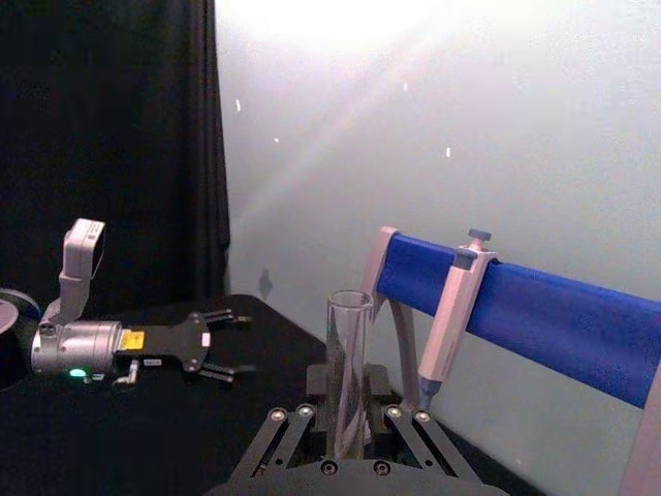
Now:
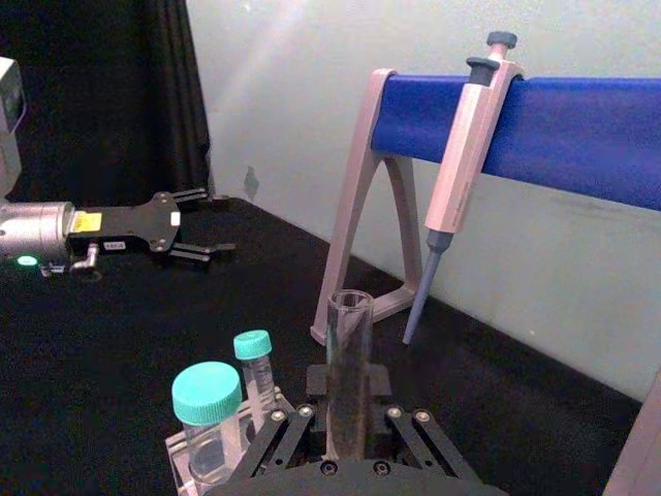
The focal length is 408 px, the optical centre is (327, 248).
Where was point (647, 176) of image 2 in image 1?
[588, 360]
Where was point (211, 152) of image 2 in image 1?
[230, 250]
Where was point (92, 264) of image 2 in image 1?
[133, 380]
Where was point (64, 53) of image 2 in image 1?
[116, 166]
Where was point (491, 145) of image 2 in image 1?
[473, 310]
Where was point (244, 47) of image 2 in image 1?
[270, 170]
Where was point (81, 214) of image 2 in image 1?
[127, 332]
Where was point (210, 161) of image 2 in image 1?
[228, 259]
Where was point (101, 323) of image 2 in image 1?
[124, 425]
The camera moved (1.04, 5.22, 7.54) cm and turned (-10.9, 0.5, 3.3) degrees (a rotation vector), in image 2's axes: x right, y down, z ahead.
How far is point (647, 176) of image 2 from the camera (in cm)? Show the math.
Same point in image 1: (588, 360)
Lens distortion: small
Without the rotation = (588, 360) rotated by (10.9, -0.5, -3.3) degrees = (579, 265)
Parallax in y = 265 − 176 = 89 px
Pixels from centre = 265 − 248 = 17 px
Depth = (focal length × move down − pixels from centre × move ahead) ÷ parallax = (408 × 5.22 − 17 × 7.54) ÷ 89 = (2129.76 − 128.18) ÷ 89 = 2001.58 ÷ 89 = 22.5 cm
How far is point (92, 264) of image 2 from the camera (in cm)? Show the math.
Same point in image 1: (133, 380)
Lens distortion: small
Without the rotation = (133, 380) rotated by (10.9, -0.5, -3.3) degrees = (143, 309)
Parallax in x = 143 − 92 = 51 px
Pixels from centre = 143 − 327 = -184 px
Depth = (focal length × move right − pixels from centre × move ahead) ÷ parallax = (408 × 1.04 − (-184) × 7.54) ÷ 51 = (424.32 − (-1387.36)) ÷ 51 = 1811.68 ÷ 51 = 35.5 cm
